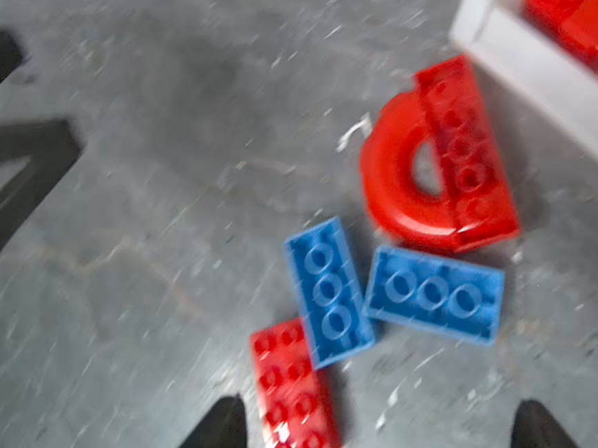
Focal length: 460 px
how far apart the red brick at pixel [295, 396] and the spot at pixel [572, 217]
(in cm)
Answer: Around 16.5 cm.
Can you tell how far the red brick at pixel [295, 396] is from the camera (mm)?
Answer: Depth: 249 mm.
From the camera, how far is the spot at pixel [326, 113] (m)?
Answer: Roughly 0.288 m.
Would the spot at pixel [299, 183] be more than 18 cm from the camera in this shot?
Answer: Yes.
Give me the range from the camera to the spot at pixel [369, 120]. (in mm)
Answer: Somewhere near 275 mm.
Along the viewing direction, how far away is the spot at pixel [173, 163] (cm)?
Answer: The depth is 32.9 cm.
